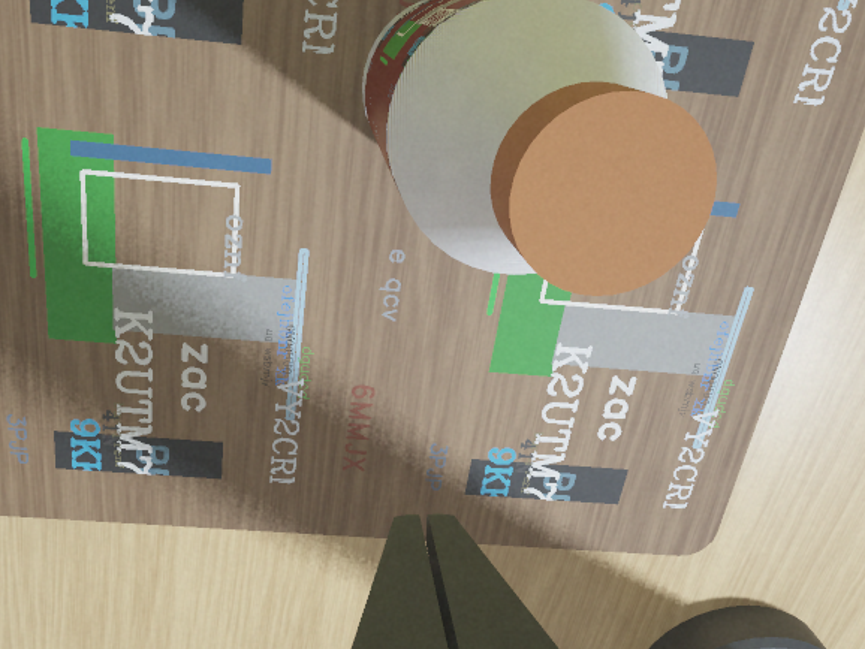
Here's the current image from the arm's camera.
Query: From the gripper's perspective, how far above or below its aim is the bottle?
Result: up 32 mm
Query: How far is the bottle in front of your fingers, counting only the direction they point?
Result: 39 mm
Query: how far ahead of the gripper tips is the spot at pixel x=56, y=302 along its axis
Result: 186 mm
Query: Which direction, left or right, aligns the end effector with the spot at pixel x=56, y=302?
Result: left
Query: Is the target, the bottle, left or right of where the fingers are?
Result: right
